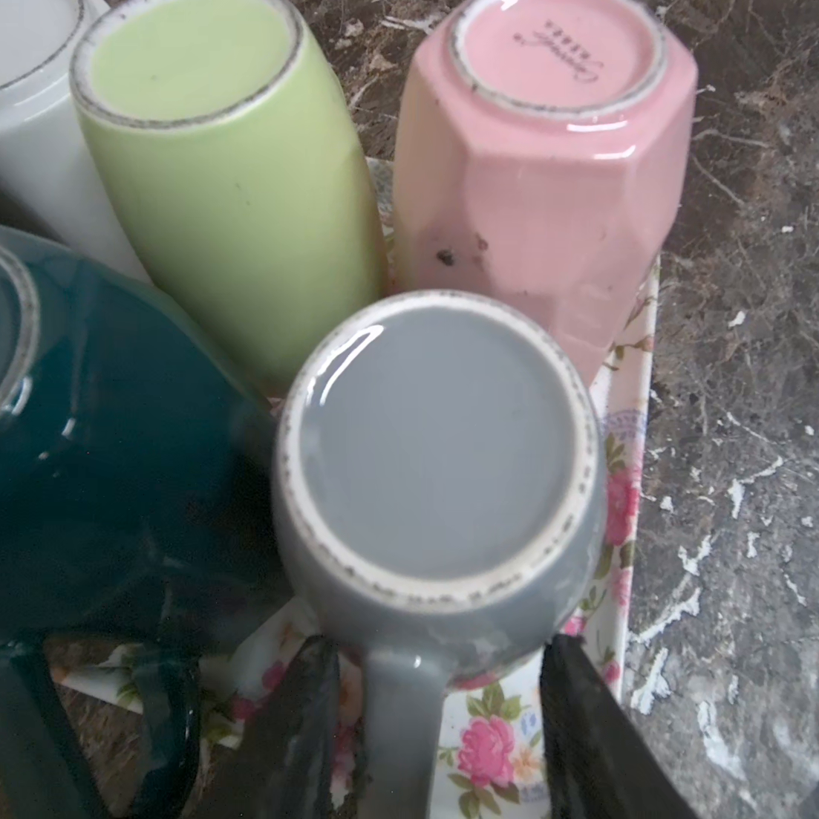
Estimate how far from the lens the dark teal mug at (3, 443) is. Round it. Reply in plain English.
Answer:
The depth is 7 centimetres.
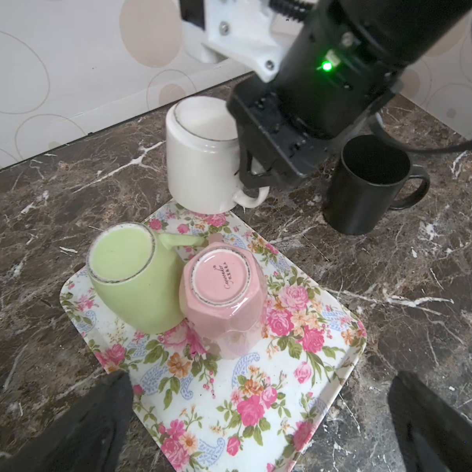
Estimate how far from the lens the pink mug at (222, 286) is. Round it. Reply in plain English.
Answer:
The depth is 21 centimetres.
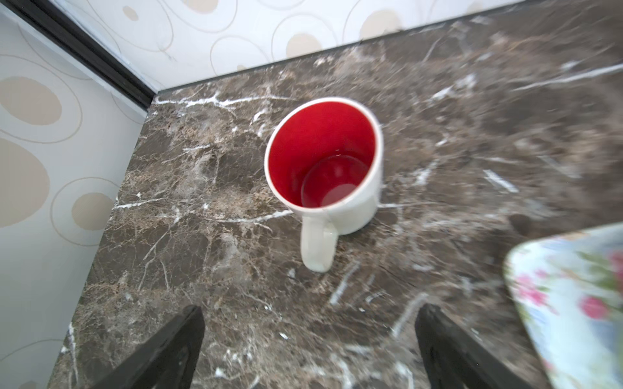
Estimate how far from the lens the mug at (323, 158) is. Round it. Reply in plain English.
Answer:
The depth is 22 centimetres.
